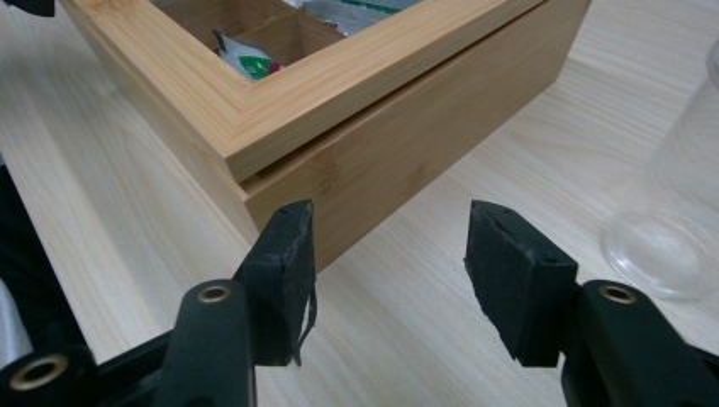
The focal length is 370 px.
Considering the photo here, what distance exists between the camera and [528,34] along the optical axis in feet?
0.595

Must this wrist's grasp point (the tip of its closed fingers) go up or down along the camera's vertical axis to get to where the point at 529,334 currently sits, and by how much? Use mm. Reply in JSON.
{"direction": "down", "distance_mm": 20}

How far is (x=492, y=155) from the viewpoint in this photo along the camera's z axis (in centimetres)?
21.8

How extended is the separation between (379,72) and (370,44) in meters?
0.016

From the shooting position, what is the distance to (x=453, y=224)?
0.191 m

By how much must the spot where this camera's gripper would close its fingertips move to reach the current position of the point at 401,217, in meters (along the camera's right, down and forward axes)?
(0.014, 0.001, 0.083)

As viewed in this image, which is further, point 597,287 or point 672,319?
point 672,319

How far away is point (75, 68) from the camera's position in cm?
29.8

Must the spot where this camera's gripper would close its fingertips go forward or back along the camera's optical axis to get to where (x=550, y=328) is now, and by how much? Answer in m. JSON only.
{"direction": "back", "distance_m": 0.041}

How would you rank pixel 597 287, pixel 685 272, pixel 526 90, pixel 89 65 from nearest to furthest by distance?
pixel 597 287 < pixel 685 272 < pixel 526 90 < pixel 89 65

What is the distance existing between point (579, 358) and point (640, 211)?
0.115 m

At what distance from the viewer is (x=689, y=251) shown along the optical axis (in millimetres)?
137

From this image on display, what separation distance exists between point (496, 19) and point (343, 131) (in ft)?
0.271

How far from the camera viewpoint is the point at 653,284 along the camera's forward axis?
159 mm

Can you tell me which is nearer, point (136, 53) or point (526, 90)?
point (136, 53)

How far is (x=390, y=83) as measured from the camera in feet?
0.422

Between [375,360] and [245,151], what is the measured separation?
4.04 inches

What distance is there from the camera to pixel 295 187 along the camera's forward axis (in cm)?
12.7

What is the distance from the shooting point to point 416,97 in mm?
145

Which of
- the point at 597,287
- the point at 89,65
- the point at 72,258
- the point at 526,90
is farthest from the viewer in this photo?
the point at 89,65

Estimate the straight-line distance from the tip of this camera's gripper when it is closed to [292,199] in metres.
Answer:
0.037

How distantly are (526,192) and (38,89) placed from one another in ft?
1.180

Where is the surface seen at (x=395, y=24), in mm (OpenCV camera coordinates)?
(14, -67, 137)

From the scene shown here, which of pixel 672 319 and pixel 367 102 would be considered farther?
pixel 672 319

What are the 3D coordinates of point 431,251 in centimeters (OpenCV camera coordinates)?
(3.6, 2.4, 18.2)

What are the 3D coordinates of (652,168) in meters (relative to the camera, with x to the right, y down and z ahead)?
(0.114, -0.013, 0.142)

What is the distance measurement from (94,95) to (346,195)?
24.2 cm
